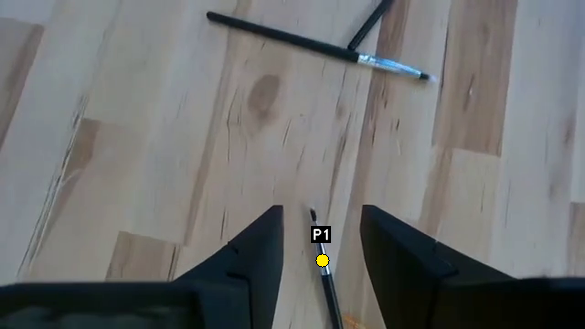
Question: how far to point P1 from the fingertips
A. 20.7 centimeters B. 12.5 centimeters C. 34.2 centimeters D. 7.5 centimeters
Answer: D. 7.5 centimeters

